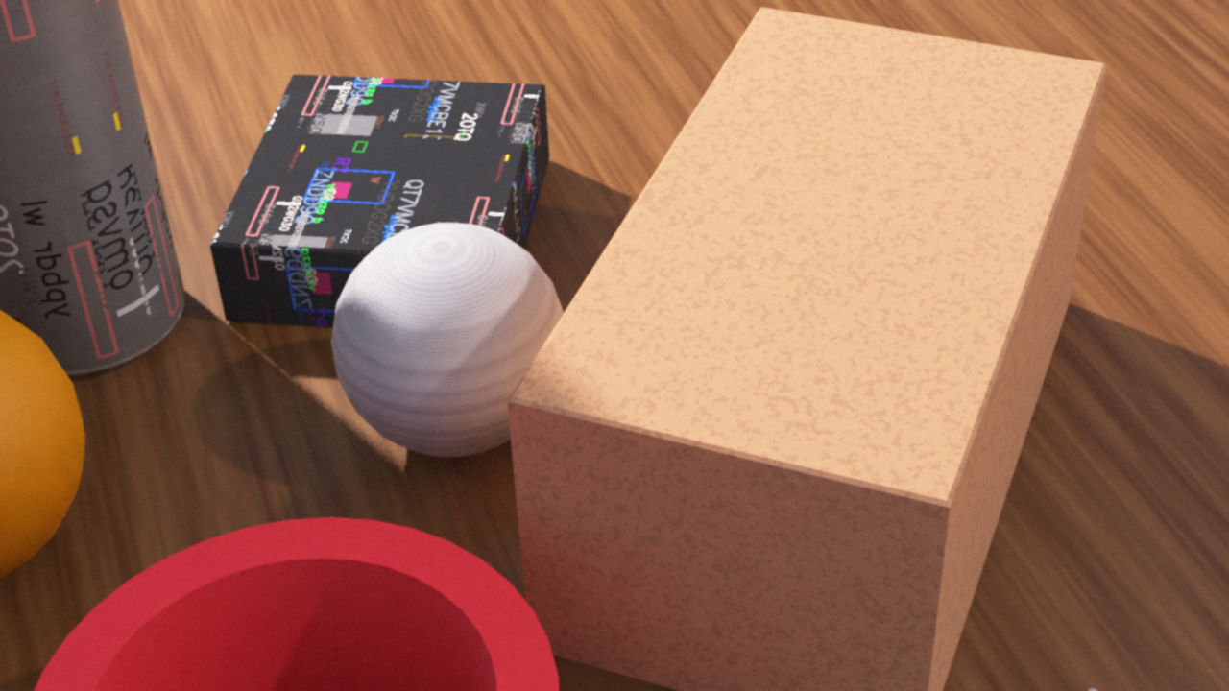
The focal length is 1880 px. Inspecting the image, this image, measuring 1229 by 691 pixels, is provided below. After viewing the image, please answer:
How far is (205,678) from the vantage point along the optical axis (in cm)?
38.4

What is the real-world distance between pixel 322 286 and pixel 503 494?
3.28 inches

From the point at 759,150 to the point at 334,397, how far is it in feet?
0.431

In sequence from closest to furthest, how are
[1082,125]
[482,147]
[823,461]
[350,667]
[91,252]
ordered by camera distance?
1. [823,461]
2. [350,667]
3. [1082,125]
4. [91,252]
5. [482,147]

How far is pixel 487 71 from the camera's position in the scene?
0.604m

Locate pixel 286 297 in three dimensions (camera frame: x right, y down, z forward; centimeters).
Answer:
(-8.7, -1.3, 50.1)

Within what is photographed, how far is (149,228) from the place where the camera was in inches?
18.94

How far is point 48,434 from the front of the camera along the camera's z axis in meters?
0.414

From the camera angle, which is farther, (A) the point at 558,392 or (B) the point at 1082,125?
(B) the point at 1082,125

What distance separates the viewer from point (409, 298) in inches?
16.95

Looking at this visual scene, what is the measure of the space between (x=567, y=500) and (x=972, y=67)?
0.517 feet

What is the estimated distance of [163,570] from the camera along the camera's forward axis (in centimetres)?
37.3

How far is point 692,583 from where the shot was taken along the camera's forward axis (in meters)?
0.383

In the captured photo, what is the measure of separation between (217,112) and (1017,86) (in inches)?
10.33

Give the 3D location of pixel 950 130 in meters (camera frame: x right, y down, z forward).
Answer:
(0.078, -0.050, 0.436)

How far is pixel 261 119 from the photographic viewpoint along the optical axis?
0.587 m

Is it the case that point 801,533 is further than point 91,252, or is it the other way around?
point 91,252
